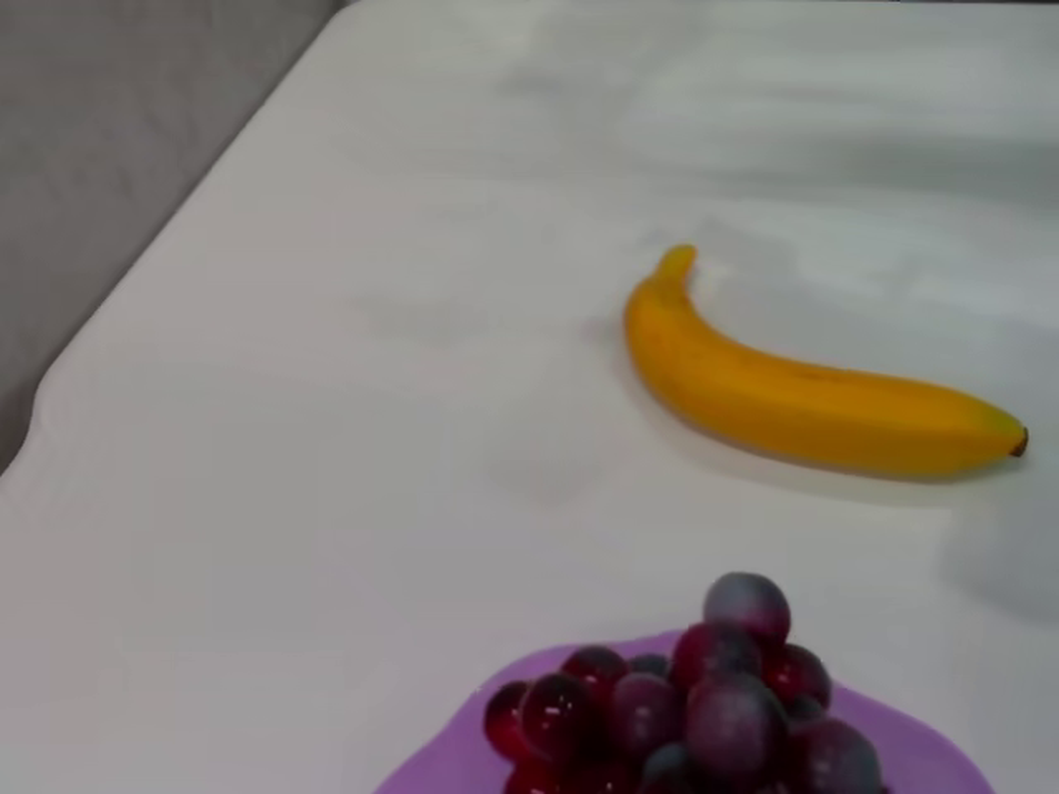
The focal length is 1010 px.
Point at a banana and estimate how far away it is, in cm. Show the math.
Position in the image: (866, 422)
Edge pixels: (627, 301), (955, 474)
Apparent size = sqrt((955 - 627)^2 + (474 - 301)^2) = 371 px
Actual size: about 14.9 cm
Distance = focal length * actual size / apparent size = 1010 * 14.9 / 371 = 40.6 cm
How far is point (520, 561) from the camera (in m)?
0.399
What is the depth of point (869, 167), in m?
0.500
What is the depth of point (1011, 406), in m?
0.401
